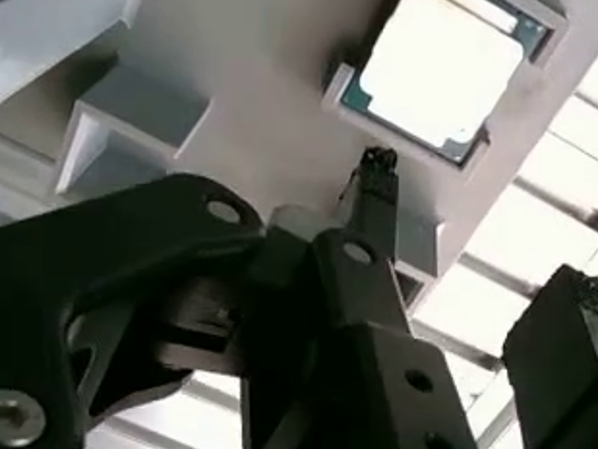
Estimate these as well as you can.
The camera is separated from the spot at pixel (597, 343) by 12.6 centimetres.
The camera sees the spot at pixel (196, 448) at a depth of 37.2 centimetres.
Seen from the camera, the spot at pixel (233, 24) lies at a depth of 26.9 centimetres.
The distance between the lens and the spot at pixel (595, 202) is 28.5 centimetres.
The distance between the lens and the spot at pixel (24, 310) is 8.2 centimetres.
